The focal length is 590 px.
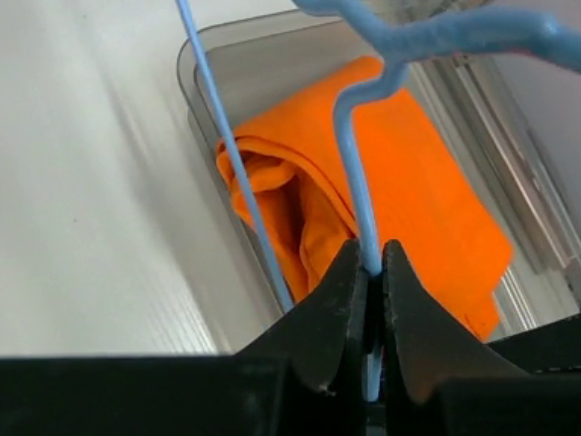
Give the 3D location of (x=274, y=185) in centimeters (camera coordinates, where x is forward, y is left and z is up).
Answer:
(38.5, 0.9, 2.1)

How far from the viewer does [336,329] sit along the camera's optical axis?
91 millimetres

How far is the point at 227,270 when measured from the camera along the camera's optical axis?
0.500 meters

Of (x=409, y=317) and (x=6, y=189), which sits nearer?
(x=409, y=317)

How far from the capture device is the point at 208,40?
17.60 inches

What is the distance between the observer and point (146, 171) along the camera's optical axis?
496 mm

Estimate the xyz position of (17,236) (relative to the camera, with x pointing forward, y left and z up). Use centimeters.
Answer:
(45.0, 19.3, -1.3)

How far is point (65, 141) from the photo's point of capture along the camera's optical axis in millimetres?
479

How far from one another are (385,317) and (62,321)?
396 mm

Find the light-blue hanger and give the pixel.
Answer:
[483,31]

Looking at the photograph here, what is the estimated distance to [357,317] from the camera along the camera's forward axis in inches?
3.83

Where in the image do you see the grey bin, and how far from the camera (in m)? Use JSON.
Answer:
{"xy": [273, 64], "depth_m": 0.527}

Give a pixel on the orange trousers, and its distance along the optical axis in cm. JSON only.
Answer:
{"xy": [407, 179], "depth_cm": 47.6}

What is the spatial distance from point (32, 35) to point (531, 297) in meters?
0.529

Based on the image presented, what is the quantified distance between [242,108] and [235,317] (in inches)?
7.23

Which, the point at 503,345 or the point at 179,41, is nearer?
the point at 503,345

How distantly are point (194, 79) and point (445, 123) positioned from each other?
297 mm

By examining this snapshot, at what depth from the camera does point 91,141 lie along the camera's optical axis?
1.596ft

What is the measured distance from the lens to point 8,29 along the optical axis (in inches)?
19.12

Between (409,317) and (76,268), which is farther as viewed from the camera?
(76,268)
